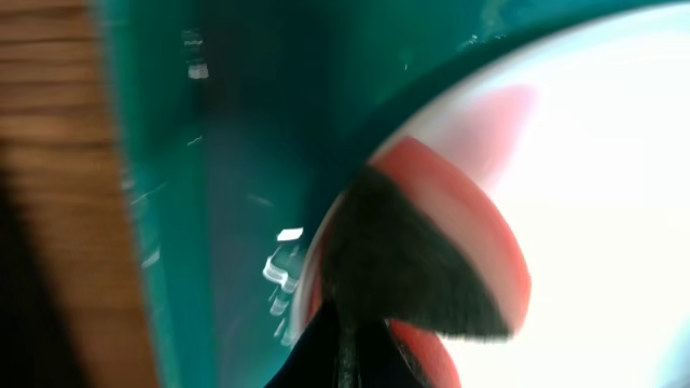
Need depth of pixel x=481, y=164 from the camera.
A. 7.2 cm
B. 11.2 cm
B
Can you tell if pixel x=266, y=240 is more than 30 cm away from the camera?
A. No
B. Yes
A
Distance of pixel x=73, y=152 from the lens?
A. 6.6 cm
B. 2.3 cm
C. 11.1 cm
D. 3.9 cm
C
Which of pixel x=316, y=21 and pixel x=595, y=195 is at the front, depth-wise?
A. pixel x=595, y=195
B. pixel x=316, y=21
B
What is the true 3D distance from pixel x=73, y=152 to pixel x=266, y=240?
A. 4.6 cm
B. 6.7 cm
B
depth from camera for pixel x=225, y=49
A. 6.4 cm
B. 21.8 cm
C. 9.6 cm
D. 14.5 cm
C
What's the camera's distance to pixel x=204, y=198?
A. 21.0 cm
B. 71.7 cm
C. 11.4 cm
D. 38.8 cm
C
